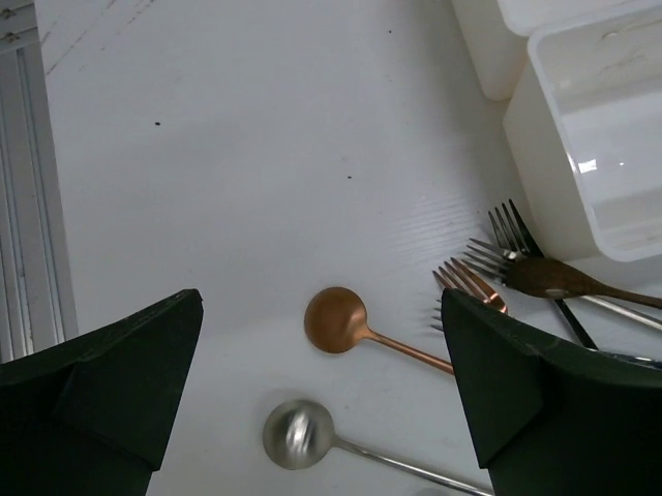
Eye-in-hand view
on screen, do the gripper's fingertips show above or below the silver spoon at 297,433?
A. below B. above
B
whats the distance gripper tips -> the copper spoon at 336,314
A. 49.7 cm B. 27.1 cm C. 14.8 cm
C
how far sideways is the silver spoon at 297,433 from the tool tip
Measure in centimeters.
Left 1.9 cm.
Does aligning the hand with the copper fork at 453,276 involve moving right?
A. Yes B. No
A
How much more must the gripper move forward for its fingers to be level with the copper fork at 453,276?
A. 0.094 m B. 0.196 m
A
